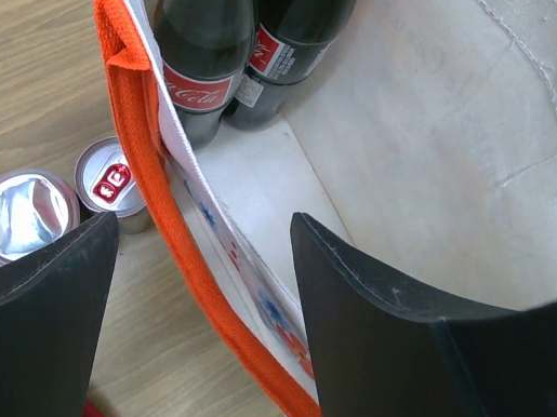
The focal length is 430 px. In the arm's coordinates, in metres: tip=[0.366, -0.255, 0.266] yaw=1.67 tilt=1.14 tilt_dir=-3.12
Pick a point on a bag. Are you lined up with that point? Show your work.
Bag: pixel (419, 143)
Spot straight below the gripper: (171, 260)
Gap right in the image ≈ 0.153 m
Gap up in the image ≈ 0.067 m
Image right, in the arm's axes = (cos(yaw), sin(yaw)) = (cos(1.67), sin(1.67)) = (-0.099, 0.995)
Image up, in the arm's axes = (-sin(yaw), cos(yaw)) = (-0.995, -0.099)
Move = gap right × image right + gap up × image up = 0.153 × (-0.099, 0.995) + 0.067 × (-0.995, -0.099) = (-0.082, 0.146) m
Target = tip + move = (0.366, -0.255) + (-0.082, 0.146) = (0.284, -0.109) m
Length of the move = √((-0.082)² + 0.146²) = 0.167 m
Lined up (within 0.02 m)? 0.167 ≥ 0.02, so no
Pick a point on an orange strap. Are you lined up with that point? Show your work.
Orange strap: pixel (128, 67)
Spot straight below the gripper: (171, 260)
Gap right in the image ≈ -0.029 m
Gap up in the image ≈ 0.055 m
Image right, in the arm's axes = (cos(yaw), sin(yaw)) = (cos(1.67), sin(1.67)) = (-0.099, 0.995)
Image up, in the arm's axes = (-sin(yaw), cos(yaw)) = (-0.995, -0.099)
Move = gap right × image right + gap up × image up = -0.029 × (-0.099, 0.995) + 0.055 × (-0.995, -0.099) = (-0.052, -0.034) m
Target = tip + move = (0.366, -0.255) + (-0.052, -0.034) = (0.314, -0.289) m
Length of the move = √((-0.052)² + (-0.034)²) = 0.062 m
Lined up (within 0.02 m)? 0.062 ≥ 0.02, so no
